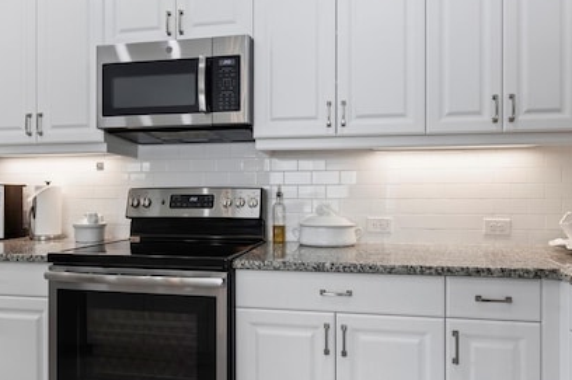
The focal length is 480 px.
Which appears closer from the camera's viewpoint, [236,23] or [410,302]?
[410,302]

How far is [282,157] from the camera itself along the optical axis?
8.22 ft

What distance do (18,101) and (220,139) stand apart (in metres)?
1.04

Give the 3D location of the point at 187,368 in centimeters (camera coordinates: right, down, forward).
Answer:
(-38, 68, 181)

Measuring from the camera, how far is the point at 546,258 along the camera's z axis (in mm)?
1836

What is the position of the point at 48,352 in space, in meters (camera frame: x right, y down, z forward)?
(-0.99, 0.68, 1.97)

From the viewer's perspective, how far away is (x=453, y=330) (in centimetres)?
167

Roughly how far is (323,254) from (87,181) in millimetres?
1519

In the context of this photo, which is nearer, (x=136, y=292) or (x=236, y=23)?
(x=136, y=292)

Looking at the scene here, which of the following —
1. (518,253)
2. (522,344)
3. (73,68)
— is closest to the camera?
(522,344)

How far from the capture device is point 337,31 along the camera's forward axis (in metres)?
2.15

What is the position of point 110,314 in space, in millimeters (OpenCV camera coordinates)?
(-694, 494, 1877)

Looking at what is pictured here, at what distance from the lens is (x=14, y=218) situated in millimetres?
2680

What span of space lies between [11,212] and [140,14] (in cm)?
131

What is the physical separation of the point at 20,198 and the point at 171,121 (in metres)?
1.17

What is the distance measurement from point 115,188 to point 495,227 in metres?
2.02

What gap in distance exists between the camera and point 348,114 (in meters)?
2.14

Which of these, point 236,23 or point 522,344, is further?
point 236,23

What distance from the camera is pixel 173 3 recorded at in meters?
2.31

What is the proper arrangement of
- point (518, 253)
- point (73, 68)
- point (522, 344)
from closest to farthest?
point (522, 344) → point (518, 253) → point (73, 68)

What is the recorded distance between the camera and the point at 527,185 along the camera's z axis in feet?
7.46

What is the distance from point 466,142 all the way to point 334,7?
0.82 metres

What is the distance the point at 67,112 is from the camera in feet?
7.94
